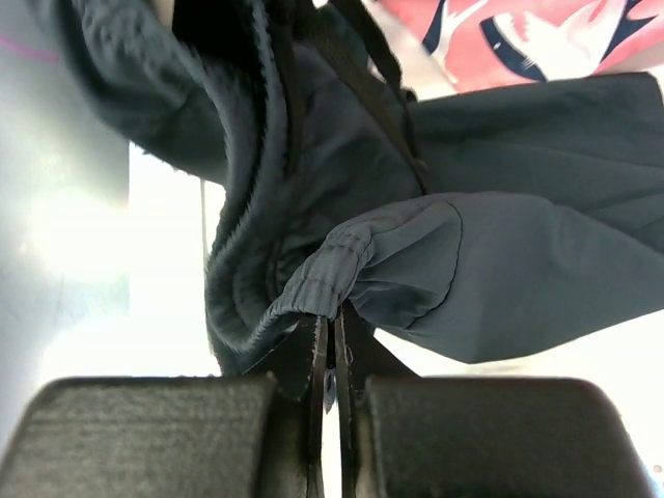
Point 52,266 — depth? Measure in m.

From the viewpoint of this photo, point 52,266 is 0.431 m away.

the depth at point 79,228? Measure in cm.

The camera sees point 79,228 at a depth of 43.1 cm.

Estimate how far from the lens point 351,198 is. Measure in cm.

In this image, the depth of point 351,198 is roughly 22.6 cm.

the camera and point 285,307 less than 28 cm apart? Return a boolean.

True

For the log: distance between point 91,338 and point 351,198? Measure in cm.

The direct distance between point 91,338 and point 351,198 works out to 33.8 cm.

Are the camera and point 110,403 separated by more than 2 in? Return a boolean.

False

